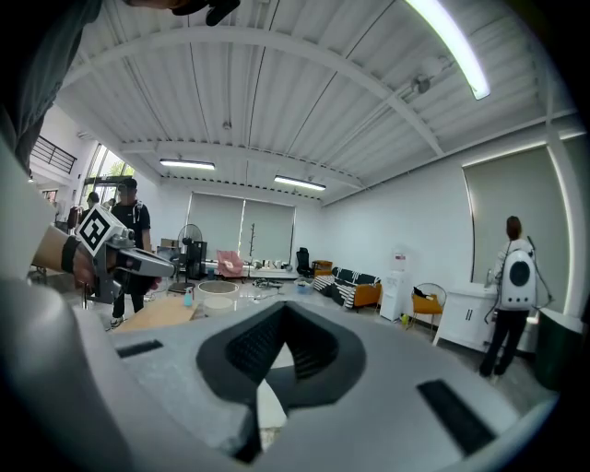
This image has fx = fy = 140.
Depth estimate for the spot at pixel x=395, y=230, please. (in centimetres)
Estimated at 234.8 cm.
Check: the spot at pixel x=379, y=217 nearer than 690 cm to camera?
yes
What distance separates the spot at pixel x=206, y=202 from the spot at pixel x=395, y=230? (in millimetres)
Just about 5127 mm.
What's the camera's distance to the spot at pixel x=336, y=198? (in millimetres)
Maybe 4074 mm.
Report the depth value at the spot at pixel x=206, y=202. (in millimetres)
I'd say 4001 mm.
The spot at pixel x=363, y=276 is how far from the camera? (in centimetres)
Depth: 290.6 cm.
